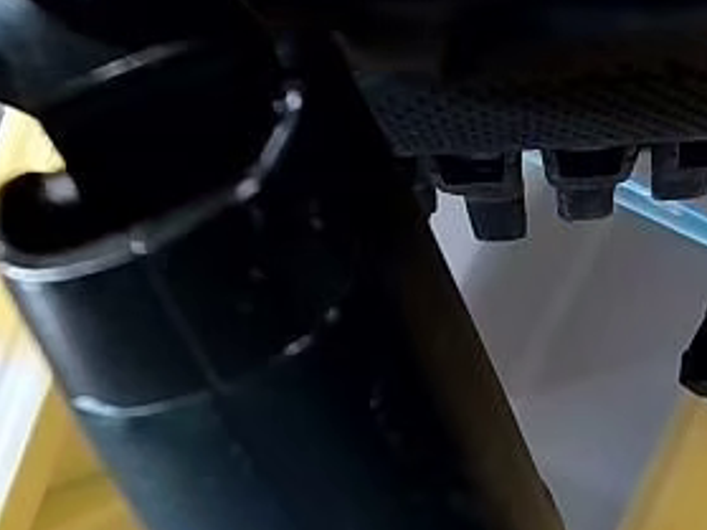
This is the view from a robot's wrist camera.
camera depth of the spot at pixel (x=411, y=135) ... 8.4 cm
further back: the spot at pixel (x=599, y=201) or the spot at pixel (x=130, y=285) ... the spot at pixel (x=599, y=201)
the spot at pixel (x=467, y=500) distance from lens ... 6.1 cm
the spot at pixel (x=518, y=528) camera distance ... 6.4 cm
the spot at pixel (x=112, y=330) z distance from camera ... 5.9 cm
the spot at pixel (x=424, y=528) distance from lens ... 6.0 cm
